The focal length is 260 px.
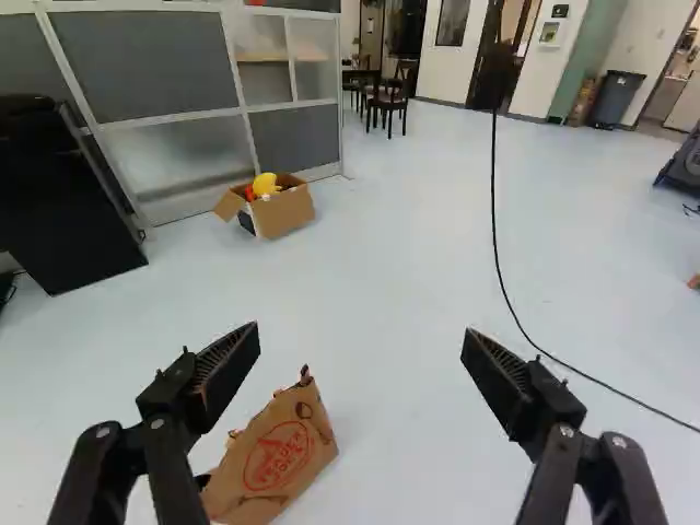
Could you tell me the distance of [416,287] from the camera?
1496mm

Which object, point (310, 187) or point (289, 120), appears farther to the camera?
point (310, 187)

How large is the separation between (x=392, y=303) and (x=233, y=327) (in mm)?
806

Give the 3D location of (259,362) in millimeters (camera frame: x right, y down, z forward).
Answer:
(-435, 387, 1132)

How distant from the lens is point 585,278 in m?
1.520

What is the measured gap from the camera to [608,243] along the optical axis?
5.865 ft

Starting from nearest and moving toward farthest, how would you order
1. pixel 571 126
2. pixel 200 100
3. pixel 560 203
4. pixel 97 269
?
pixel 97 269 → pixel 200 100 → pixel 560 203 → pixel 571 126

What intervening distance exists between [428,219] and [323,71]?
1.484 m

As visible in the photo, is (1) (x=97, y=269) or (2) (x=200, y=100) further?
(2) (x=200, y=100)

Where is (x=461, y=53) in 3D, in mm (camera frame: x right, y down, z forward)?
(2300, -5013, 5841)

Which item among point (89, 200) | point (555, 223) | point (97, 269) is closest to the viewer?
point (89, 200)

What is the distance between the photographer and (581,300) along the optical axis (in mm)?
1387

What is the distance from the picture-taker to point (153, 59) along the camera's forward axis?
148.8 cm

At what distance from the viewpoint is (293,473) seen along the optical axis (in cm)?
74.8

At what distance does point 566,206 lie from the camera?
88.00 inches

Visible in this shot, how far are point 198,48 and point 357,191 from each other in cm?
148.4

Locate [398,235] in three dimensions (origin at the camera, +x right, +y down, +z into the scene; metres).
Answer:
(0.281, -0.276, 1.911)

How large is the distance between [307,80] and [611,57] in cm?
586.9

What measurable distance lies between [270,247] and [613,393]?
1921mm

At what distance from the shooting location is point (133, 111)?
5.103ft

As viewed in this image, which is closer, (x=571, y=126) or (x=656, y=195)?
(x=656, y=195)

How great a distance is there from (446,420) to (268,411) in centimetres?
65.1

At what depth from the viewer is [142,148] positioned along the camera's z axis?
1.712 meters
